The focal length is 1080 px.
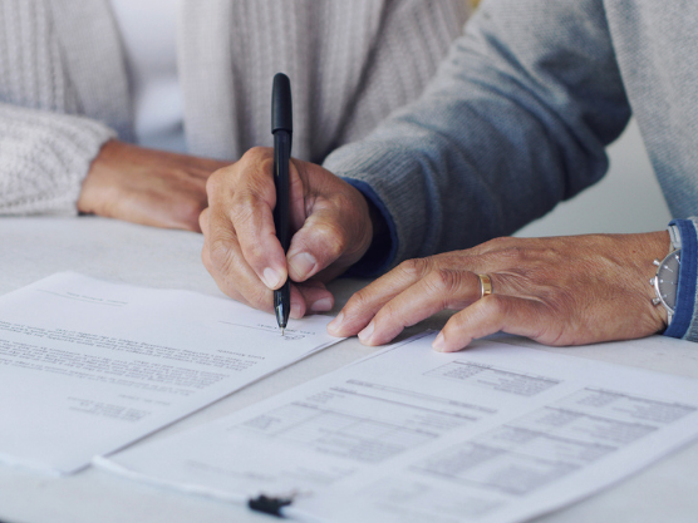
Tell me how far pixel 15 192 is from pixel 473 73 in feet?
1.66

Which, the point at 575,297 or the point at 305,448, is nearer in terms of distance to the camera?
the point at 305,448

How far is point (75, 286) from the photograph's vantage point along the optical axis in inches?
34.7

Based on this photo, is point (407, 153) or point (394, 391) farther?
point (407, 153)

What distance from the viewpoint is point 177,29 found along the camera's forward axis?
1.37 metres

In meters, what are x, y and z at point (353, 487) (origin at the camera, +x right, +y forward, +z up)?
(0.00, 0.54, -0.11)

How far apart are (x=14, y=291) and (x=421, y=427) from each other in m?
0.41

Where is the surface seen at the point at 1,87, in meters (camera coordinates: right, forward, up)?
(-0.44, 1.38, 0.22)

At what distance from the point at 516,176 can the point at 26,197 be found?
1.70 ft

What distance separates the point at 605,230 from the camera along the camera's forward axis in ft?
8.17

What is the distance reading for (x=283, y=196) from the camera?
0.86 metres

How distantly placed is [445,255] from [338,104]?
0.66 m

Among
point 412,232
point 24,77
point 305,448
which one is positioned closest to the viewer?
point 305,448

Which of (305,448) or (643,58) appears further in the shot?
(643,58)

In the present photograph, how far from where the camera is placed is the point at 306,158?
58.4 inches

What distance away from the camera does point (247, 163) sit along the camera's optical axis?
92cm

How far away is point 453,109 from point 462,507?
69cm

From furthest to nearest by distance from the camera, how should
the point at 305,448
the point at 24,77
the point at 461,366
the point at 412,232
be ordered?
the point at 24,77, the point at 412,232, the point at 461,366, the point at 305,448

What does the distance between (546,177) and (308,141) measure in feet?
1.29

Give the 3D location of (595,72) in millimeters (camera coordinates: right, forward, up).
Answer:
(279, 1225, 214)

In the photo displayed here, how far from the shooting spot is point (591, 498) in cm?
54

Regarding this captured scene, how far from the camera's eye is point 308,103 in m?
1.48

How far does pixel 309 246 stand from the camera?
0.86 meters
